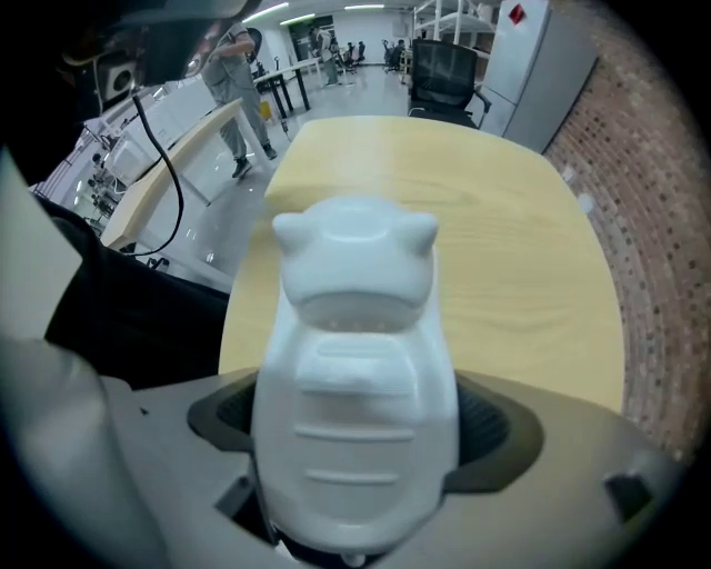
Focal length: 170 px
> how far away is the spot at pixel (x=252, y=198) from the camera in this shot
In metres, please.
About 1.241m
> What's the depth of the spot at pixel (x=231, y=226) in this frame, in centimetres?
About 119.8cm
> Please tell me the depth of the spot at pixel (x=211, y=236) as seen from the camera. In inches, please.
About 48.0in
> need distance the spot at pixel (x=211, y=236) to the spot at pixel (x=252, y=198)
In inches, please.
About 20.3in
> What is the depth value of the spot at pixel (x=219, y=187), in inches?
About 56.1in
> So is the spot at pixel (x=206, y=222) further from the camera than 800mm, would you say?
Yep
